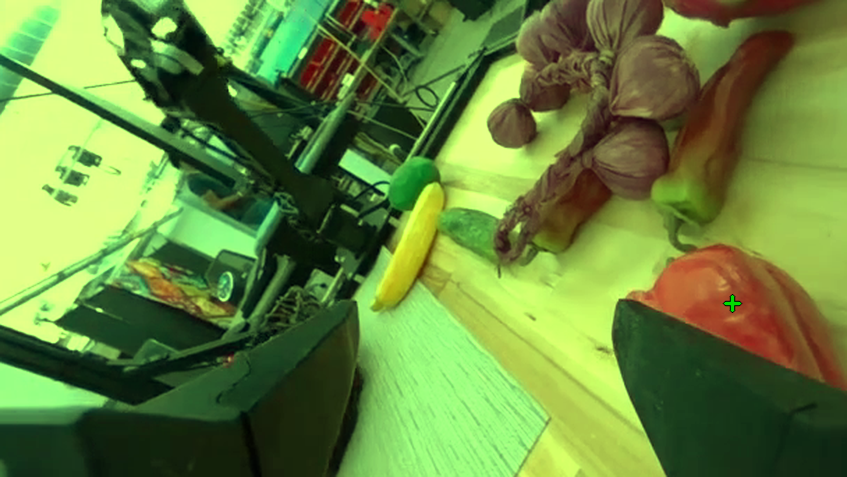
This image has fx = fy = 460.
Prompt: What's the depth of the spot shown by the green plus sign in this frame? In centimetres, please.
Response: 13.7 centimeters.

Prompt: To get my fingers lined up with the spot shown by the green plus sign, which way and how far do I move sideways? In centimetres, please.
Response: Right by 7.7 centimeters.

